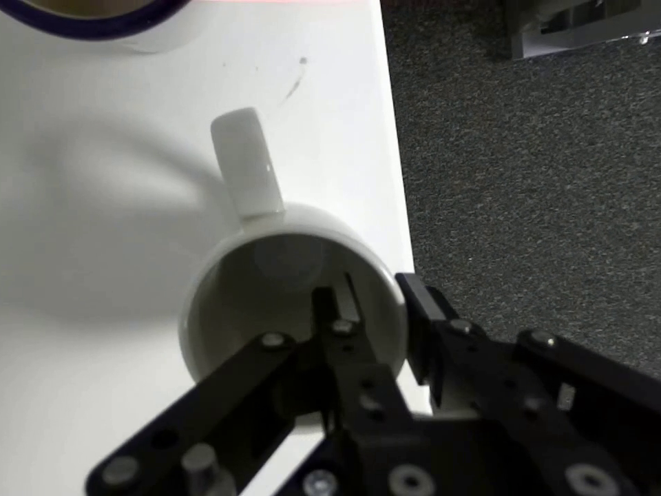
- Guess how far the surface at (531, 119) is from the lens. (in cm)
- 117.2 cm.
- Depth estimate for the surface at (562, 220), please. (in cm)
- 125.7 cm.
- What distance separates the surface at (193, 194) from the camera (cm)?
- 23.1 cm.
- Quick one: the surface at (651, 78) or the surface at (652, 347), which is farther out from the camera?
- The surface at (652, 347).
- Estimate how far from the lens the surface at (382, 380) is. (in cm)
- 9.8 cm.
